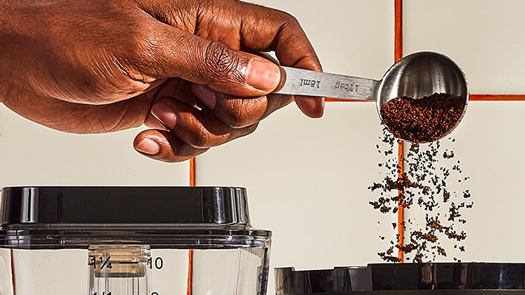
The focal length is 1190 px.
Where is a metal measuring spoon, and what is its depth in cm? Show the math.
Position in the image: (389, 87)
Edges: (274, 92), (463, 79)
Size in pixels = sqrt((463 - 274)^2 + (92 - 79)^2) = 189 px
Physical size ≈ 8.8 cm
Distance = focal length * physical size / size in pixels = 1190 * 8.8 / 189 = 55.4 cm
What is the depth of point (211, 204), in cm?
45.1
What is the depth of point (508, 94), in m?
0.662
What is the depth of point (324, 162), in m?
0.660
